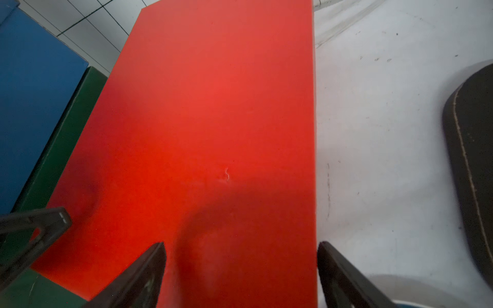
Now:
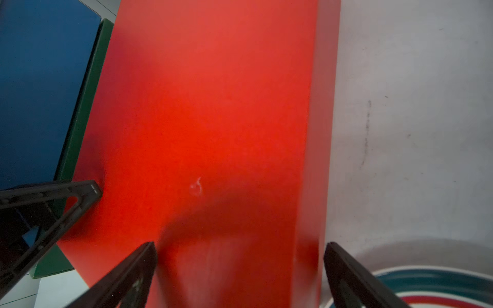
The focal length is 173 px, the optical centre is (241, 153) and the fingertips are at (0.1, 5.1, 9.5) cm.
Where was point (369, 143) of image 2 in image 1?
[331, 198]
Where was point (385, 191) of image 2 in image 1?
[348, 240]
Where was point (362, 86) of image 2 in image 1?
[321, 152]
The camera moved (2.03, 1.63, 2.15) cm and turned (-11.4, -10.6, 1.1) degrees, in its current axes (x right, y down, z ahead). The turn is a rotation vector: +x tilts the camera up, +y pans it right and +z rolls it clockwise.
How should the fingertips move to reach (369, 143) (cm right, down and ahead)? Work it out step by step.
Match in image 1: (331, 198)
Lens distortion: small, but non-square pixels can throw off triangulation
Depth ≈ 15.3 cm
Right of the camera = (x - centre x) × depth / focal length = (369 - 241) × 15.3 / 173 = 11.3 cm
Down from the camera = (y - centre y) × depth / focal length = (143 - 153) × 15.3 / 173 = -0.9 cm
From the fingertips = (right, down, depth) - fingertips = (11.3, -0.9, 15.3) - (0.1, 5.1, 9.5) = (11.2, -6.0, 5.8) cm
Between the fingers? no
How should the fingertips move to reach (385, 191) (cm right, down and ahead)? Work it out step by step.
Match in image 1: (348, 240)
Lens distortion: small, but non-square pixels can throw off triangulation
Depth ≈ 14.0 cm
Right of the camera ≈ 11.7 cm
Down from the camera ≈ 2.9 cm
From the fingertips = (right, down, depth) - fingertips = (11.7, 2.9, 14.0) - (0.1, 5.1, 9.5) = (11.6, -2.2, 4.5) cm
Between the fingers? no
